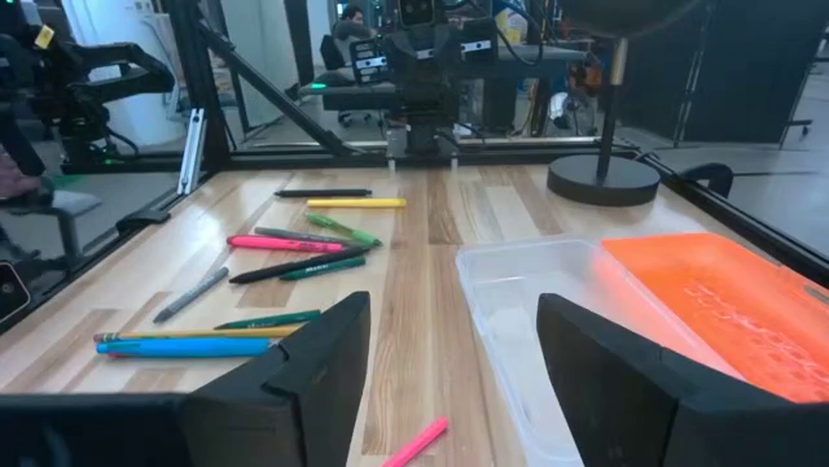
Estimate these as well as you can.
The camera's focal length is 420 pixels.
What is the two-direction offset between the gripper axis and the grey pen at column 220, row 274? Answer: 0.208 m left and 0.129 m down
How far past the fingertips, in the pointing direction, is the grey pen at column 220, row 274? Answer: ~0.288 m
